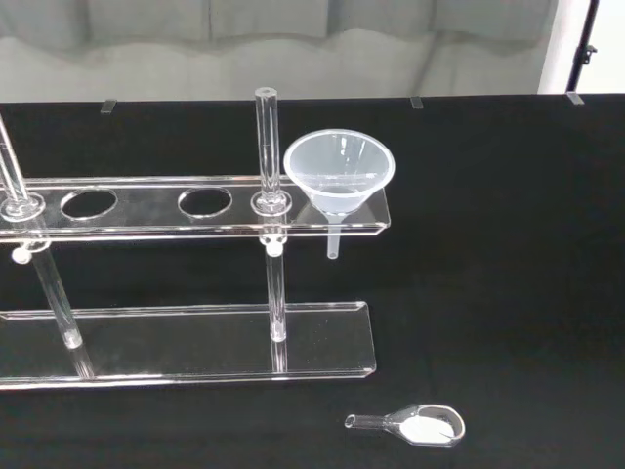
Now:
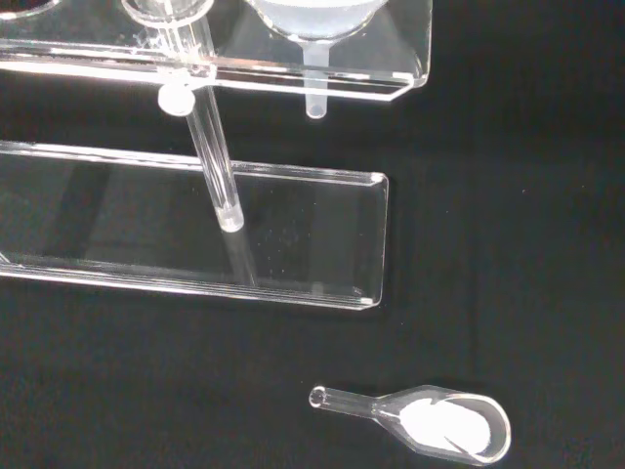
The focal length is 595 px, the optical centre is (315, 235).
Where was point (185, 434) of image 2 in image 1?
[272, 455]
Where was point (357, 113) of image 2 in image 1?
[341, 272]
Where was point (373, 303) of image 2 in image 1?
[372, 370]
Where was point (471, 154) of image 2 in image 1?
[412, 287]
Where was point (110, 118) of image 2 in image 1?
[191, 290]
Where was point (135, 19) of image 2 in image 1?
[256, 212]
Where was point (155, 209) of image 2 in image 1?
[229, 336]
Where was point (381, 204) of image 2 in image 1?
[366, 318]
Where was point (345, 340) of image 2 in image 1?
[358, 393]
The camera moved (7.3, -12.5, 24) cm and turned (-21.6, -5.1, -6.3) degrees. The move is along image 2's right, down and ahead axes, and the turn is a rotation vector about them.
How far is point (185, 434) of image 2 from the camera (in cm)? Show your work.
Match in image 1: (272, 455)
Lens distortion: small
With the camera's turn undone = (272, 455) rotated by (21.6, 5.1, 6.3) degrees = (316, 219)
Shift in y = 219 − 434 = -215 px
Pixels from centre = 219 − 235 = -16 px
Depth = (focal length × move down − pixels from centre × move ahead) ÷ shift = (595 × (-12.5) − (-16) × 24) ÷ (-215) = (-7437.5 − (-384)) ÷ (-215) = -7053.5 ÷ (-215) = 32.8 cm
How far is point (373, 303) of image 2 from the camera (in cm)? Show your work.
Match in image 1: (372, 370)
Lens distortion: small
With the camera's turn undone = (372, 370) rotated by (21.6, 5.1, 6.3) degrees = (423, 152)
Shift in y = 152 − 303 = -151 px
Pixels from centre = 152 − 235 = -83 px
Depth = (focal length × move down − pixels from centre × move ahead) ÷ shift = (595 × (-12.5) − (-83) × 24) ÷ (-151) = (-7437.5 − (-1992)) ÷ (-151) = -5445.5 ÷ (-151) = 36.1 cm
